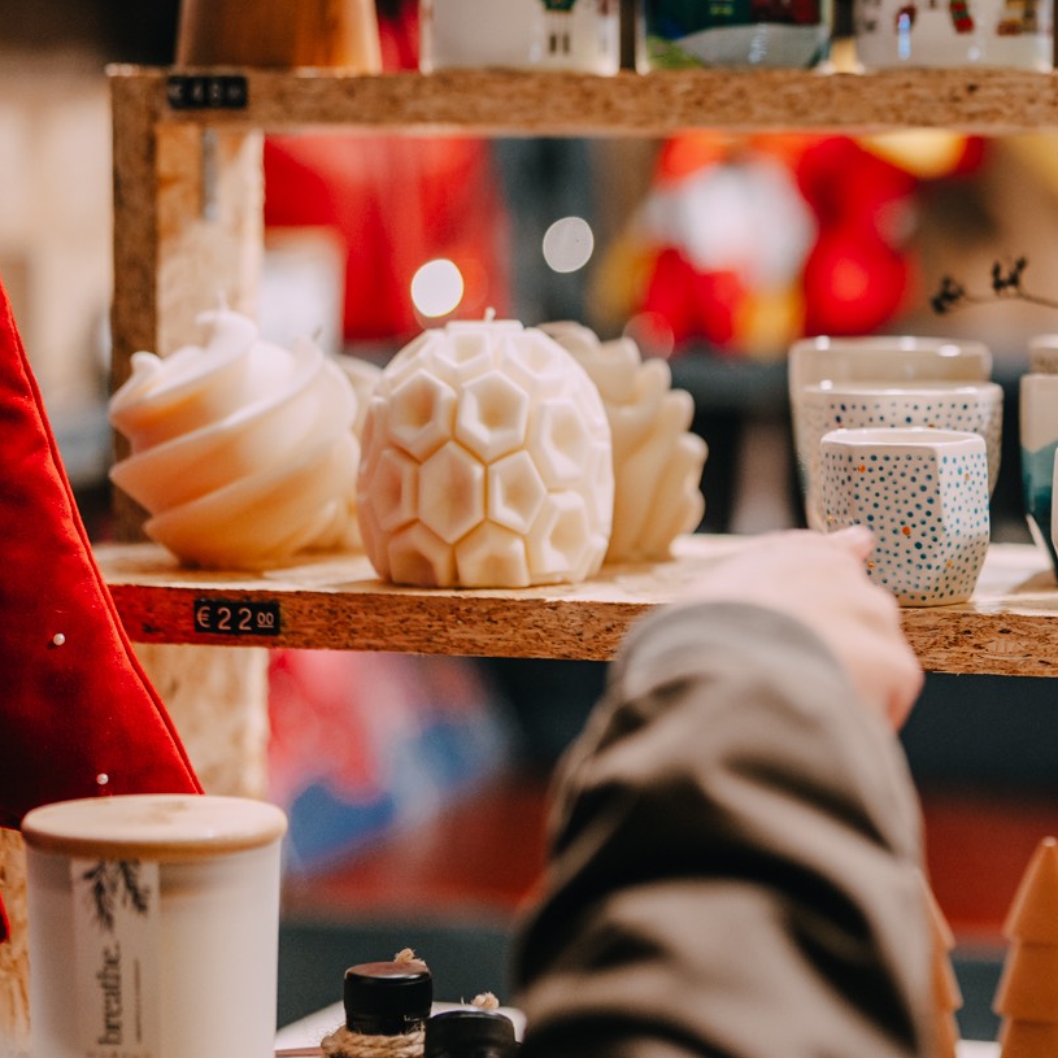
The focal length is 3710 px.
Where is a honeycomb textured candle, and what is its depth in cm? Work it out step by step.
Position in the image: (487, 464)
Endpoints: (475, 323), (495, 586)
Span in the image = sqrt((495 - 475)^2 + (586 - 323)^2) = 264 px
Real span ≈ 10.3 cm
Distance = focal length * real span / span in the image = 3710 * 10.3 / 264 = 144.7 cm
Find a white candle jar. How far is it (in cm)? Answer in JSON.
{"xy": [157, 941], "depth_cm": 126.8}
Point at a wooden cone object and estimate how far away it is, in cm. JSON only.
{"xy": [1048, 1006], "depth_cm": 161.6}
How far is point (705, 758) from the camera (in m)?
1.06
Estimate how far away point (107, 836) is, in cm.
126.7
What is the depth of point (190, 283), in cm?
160.5
